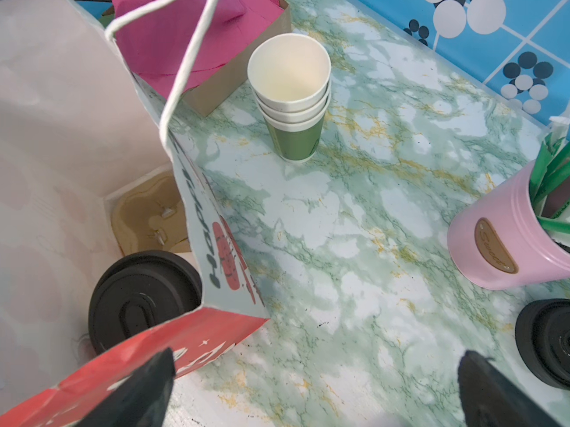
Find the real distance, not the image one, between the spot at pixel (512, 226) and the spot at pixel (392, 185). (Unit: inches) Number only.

6.7

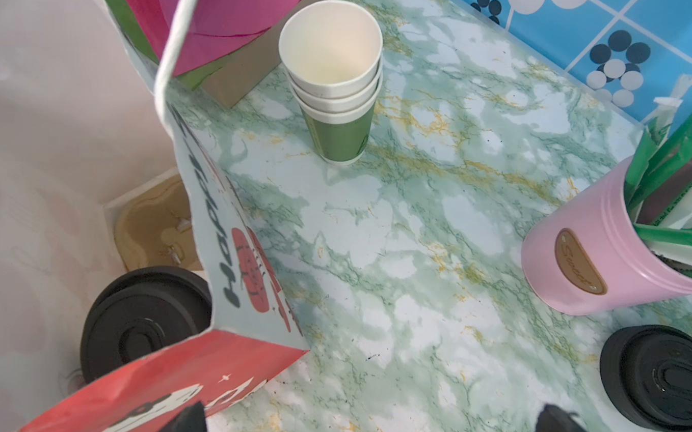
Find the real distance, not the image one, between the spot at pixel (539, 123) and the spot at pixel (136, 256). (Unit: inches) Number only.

19.1

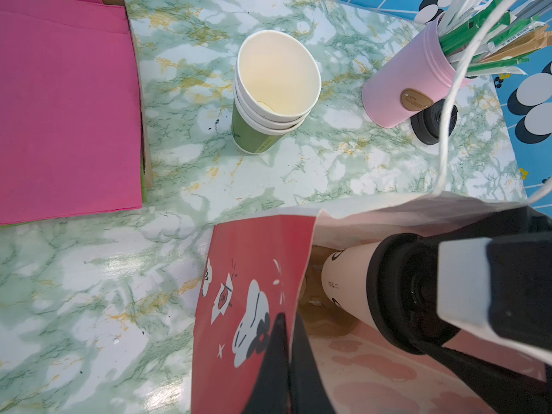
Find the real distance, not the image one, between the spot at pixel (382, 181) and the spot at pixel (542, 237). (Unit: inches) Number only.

15.3

